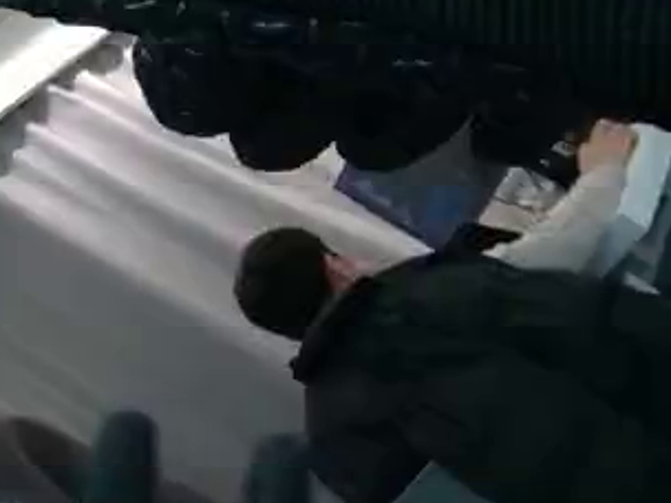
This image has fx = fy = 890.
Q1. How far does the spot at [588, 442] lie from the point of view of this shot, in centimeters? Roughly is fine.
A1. 112

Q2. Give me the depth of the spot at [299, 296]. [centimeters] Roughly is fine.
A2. 154

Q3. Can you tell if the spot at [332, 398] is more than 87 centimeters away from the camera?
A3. Yes.

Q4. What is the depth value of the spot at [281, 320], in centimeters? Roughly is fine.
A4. 156

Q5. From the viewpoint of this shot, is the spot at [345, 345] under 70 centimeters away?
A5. No.

